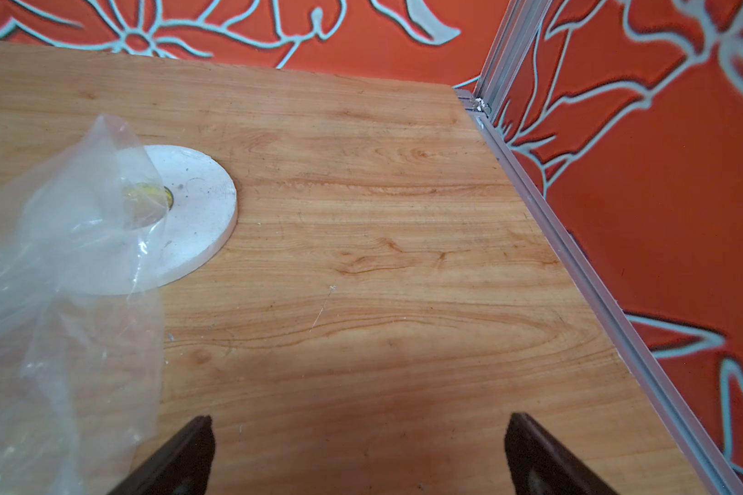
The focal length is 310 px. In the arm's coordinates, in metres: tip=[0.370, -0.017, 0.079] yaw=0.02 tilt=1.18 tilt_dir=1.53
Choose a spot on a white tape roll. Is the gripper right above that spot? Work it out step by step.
White tape roll: pixel (188, 212)
Where the gripper would land: (342, 468)
Gap right in the picture ≈ -0.112 m
Gap up in the picture ≈ 0.134 m
Picture right, in the arm's axes = (cos(yaw), sin(yaw)) = (cos(0.02), sin(0.02)) = (1.000, 0.020)
Picture up, in the arm's axes = (-sin(yaw), cos(yaw)) = (-0.020, 1.000)
Move = gap right · picture right + gap up · picture up = -0.112 · (1.000, 0.020) + 0.134 · (-0.020, 1.000) = (-0.115, 0.132) m
Target = tip + move = (0.370, -0.017) + (-0.115, 0.132) = (0.255, 0.115) m
Length of the move = √((-0.115)² + 0.132²) = 0.175 m
Lined up (within 0.02 m)? 0.175 ≥ 0.02, so no
